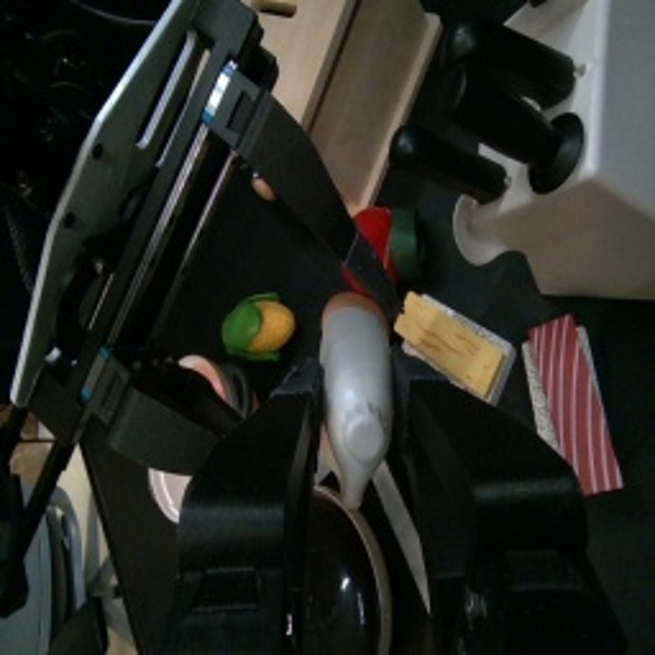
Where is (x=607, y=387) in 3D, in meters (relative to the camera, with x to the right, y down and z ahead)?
(0.174, 0.027, 0.246)

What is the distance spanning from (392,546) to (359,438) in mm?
196

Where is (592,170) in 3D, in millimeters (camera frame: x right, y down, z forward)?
(102, -46, 152)

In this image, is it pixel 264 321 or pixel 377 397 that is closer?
pixel 377 397

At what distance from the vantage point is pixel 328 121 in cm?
31.4

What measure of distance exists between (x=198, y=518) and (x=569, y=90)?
0.181m

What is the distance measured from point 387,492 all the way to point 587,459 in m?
0.125

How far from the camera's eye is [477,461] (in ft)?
0.257

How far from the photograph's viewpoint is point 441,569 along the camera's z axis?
10.2 cm

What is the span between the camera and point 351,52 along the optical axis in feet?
1.014

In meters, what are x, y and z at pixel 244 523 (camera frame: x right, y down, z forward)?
(-0.015, 0.026, 0.071)

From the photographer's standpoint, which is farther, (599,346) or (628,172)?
(599,346)

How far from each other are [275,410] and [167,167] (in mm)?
78

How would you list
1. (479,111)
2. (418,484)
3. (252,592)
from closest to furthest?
(252,592), (418,484), (479,111)

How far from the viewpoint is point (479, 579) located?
0.237ft

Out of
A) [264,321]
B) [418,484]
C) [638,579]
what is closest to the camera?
[418,484]

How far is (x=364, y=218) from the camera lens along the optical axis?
1.051 ft

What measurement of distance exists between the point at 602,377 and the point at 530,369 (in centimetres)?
4.3

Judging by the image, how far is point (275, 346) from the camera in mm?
389

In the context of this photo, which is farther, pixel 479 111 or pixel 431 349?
pixel 431 349

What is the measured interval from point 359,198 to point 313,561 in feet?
0.764

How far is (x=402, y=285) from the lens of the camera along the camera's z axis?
1.121 feet

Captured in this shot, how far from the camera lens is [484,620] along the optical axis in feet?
0.231
